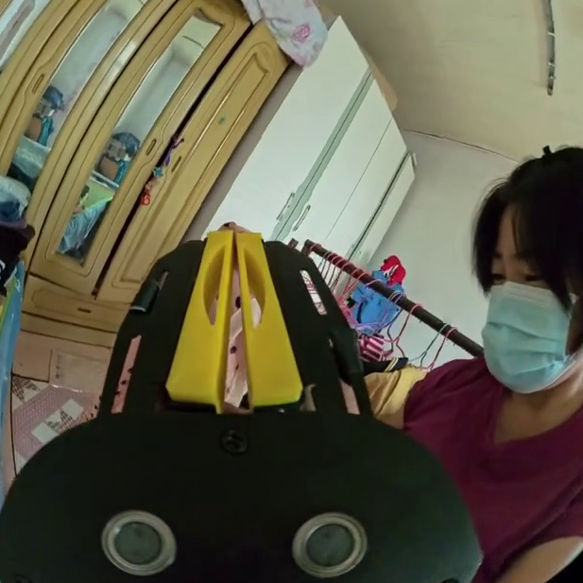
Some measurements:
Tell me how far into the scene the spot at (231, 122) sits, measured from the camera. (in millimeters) 1748 millimeters.
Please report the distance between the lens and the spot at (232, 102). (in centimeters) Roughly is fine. 166 centimeters.
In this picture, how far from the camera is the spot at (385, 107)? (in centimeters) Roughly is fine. 317 centimeters.
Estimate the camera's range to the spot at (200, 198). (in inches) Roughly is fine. 76 inches.
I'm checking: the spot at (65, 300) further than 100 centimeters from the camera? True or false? True.
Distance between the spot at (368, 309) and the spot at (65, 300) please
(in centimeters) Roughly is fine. 392 centimeters.
